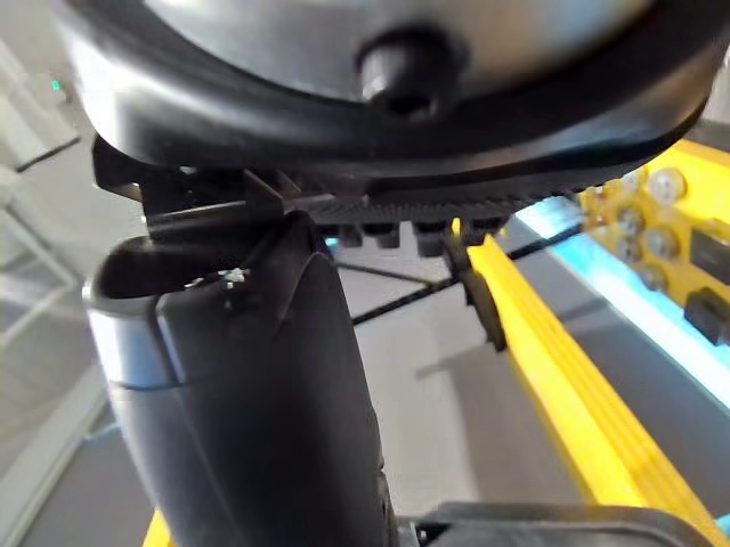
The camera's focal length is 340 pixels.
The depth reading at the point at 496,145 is 5.4 cm.
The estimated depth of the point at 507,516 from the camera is 12.1 cm.
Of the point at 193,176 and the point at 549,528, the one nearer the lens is the point at 193,176.
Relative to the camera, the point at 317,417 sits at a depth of 6.7 cm.
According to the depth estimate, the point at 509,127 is 5.3 cm from the camera.
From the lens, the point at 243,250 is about 6.6 cm away.
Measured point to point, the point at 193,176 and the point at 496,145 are 5.4 cm apart.
